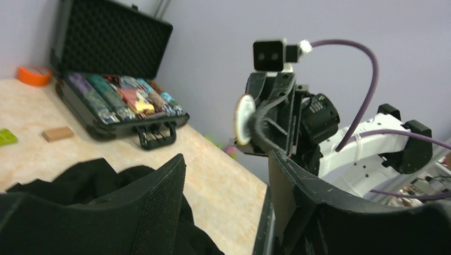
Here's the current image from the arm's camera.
distance left right from fingers to the cloth at column 90, row 180? No need to be exact. 9 inches left
tcp to the cloth at column 90, row 180 along the approach axis, how far
No need to be exact. ~4 inches
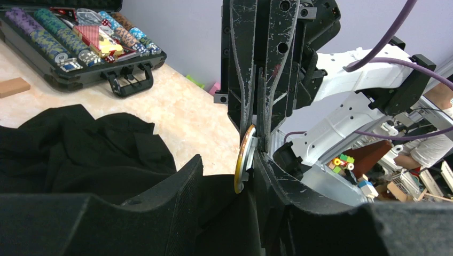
distance left right from fingers to the cloth at column 70, row 153? No need to be exact. 10 inches left
tcp to the cloth at column 70, row 153 along the approach axis, how far
No need to be exact. ~5 inches
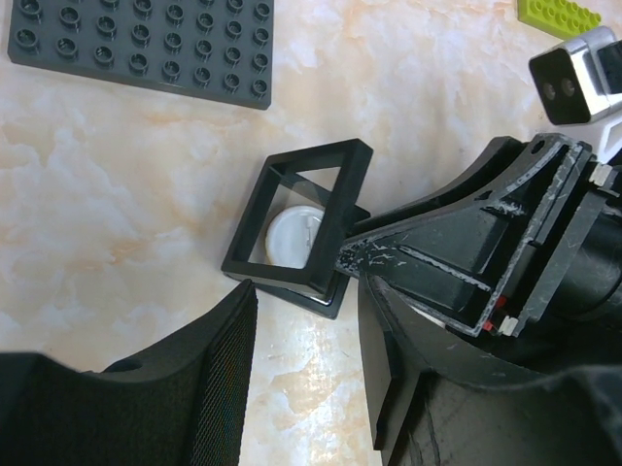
distance left right from fingers to the dark studded baseplate at column 186, row 48? No need to be exact. 3 inches left
tcp to the dark studded baseplate at column 186, row 48 along the approach axis, how far
No need to be exact. ~6 inches
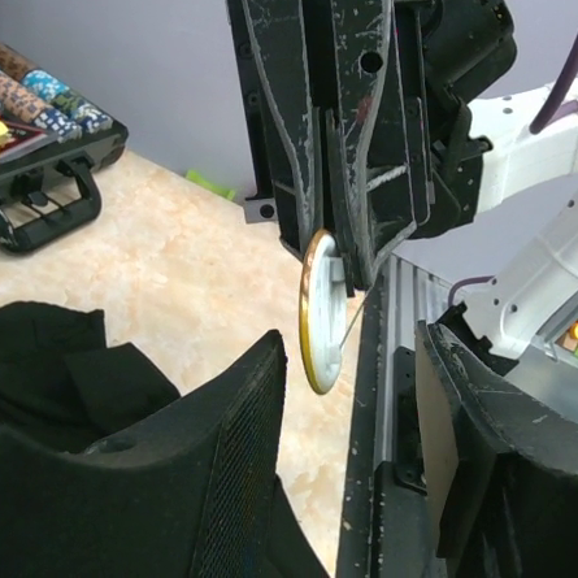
distance left right from fingers to the cloth at column 27, row 373? No need to be exact. 9 inches left
tcp to the cloth at column 27, row 373 along the approach axis, how far
No need to be exact. ~5 inches
